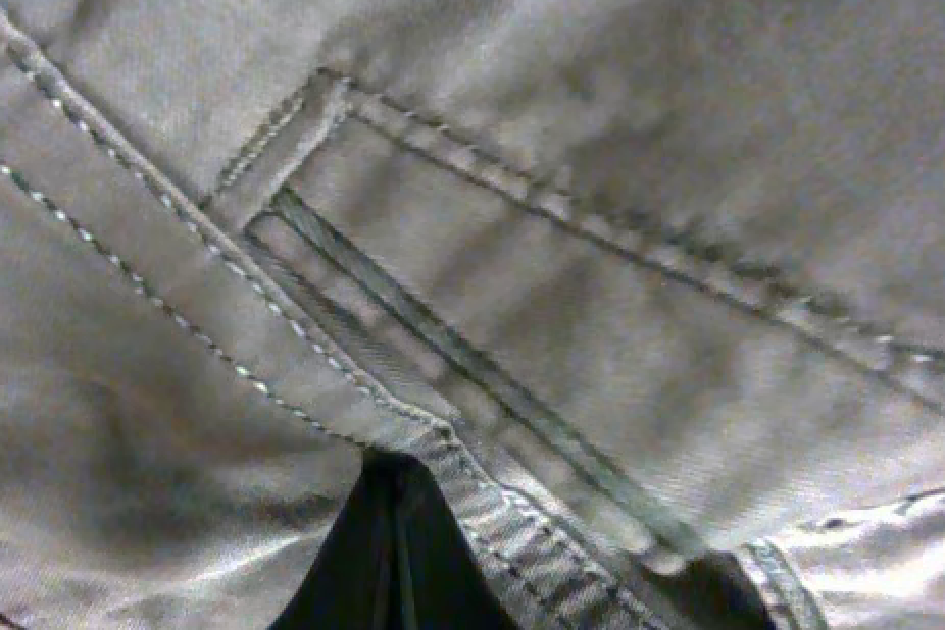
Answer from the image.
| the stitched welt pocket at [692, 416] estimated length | 8.7 cm |
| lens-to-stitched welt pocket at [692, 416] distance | 7.9 cm |
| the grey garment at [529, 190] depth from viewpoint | 7.4 cm |
